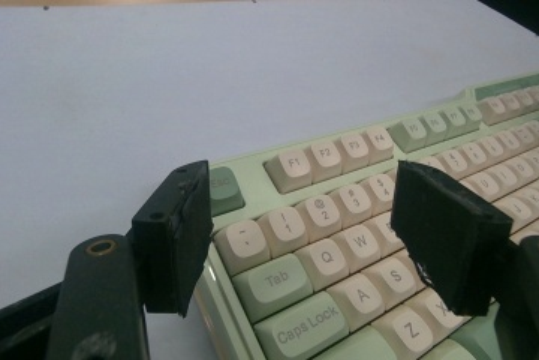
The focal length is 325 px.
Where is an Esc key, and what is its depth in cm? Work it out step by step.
Location: (225, 189)
Endpoints: (216, 169), (229, 210)
Size in the image = sqrt((229 - 216)^2 + (210 - 169)^2) = 43 px
Physical size: about 1.8 cm
Depth = focal length * physical size / size in the image = 325 * 1.8 / 43 = 13.6 cm
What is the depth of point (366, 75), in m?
0.294
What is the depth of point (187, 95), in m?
0.230
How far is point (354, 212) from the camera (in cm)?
14.4
